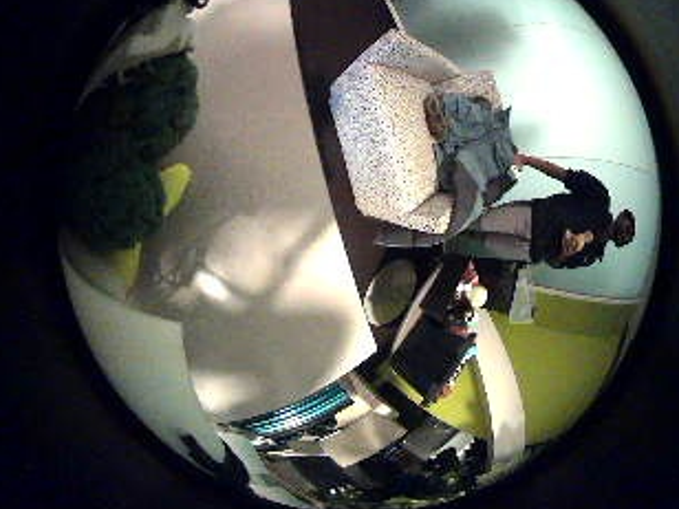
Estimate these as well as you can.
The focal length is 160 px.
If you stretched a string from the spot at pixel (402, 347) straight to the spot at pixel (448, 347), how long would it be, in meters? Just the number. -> 0.244
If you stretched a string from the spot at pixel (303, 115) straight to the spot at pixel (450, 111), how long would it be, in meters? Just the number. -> 0.820
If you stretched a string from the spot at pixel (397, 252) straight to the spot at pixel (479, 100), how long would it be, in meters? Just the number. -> 1.203
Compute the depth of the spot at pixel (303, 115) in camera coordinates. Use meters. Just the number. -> 0.092
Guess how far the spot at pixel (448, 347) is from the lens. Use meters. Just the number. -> 0.631
